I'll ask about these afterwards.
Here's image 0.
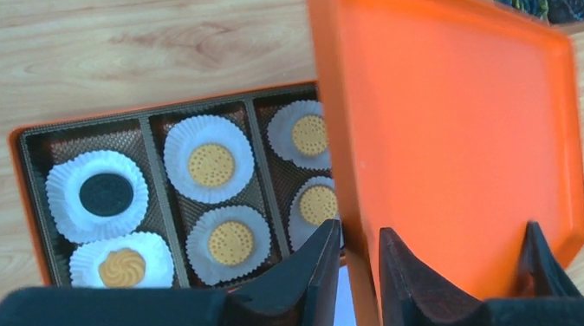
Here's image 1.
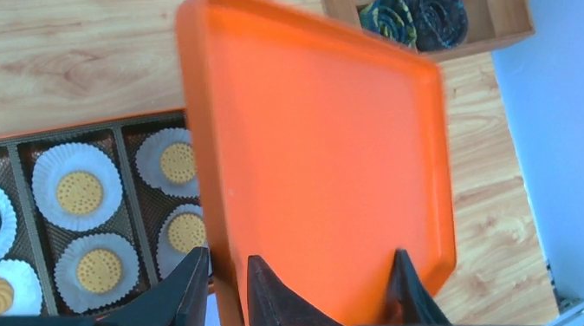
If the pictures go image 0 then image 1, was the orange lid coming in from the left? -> no
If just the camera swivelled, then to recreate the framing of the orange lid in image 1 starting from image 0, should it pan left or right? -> right
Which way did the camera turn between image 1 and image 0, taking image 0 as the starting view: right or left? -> right
